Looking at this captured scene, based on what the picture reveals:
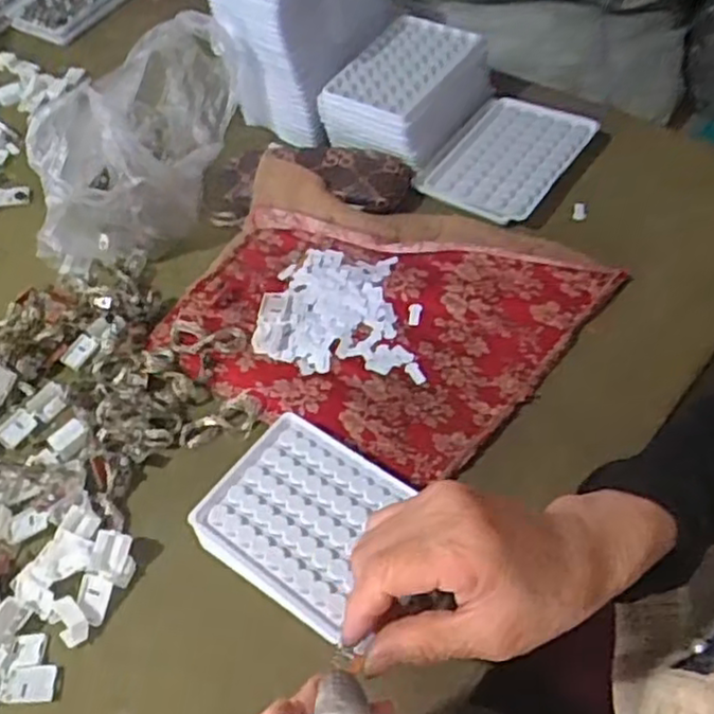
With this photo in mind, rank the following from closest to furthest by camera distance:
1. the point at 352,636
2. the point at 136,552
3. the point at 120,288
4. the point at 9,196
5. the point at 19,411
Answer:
the point at 352,636
the point at 136,552
the point at 19,411
the point at 120,288
the point at 9,196

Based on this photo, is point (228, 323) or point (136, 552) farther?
point (228, 323)

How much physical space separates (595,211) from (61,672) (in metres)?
0.50

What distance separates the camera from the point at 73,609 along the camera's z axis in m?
0.45

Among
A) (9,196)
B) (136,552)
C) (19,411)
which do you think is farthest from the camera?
(9,196)

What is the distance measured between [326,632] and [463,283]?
272 millimetres

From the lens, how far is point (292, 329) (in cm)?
57.0

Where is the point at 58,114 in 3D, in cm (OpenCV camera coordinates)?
(-21.4, -17.4, 54.8)

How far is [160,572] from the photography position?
0.48 meters

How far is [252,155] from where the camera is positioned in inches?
26.18

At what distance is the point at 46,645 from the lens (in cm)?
45.2

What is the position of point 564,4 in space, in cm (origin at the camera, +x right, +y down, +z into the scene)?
(44.6, -75.9, 166.7)

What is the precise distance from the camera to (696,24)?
1.75m

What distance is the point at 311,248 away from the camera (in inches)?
24.27

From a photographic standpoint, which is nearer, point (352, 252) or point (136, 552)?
point (136, 552)

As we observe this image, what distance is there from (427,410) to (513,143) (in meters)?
0.28

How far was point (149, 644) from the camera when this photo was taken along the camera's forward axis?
44.5 centimetres

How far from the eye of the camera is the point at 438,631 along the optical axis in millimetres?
319

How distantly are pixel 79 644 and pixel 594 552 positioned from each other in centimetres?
30.6

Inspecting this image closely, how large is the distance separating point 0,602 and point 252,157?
40.0 cm

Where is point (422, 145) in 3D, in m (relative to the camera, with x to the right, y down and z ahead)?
(0.054, -0.175, 0.635)

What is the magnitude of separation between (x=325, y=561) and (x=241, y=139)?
439 mm

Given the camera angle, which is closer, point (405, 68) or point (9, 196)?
point (405, 68)
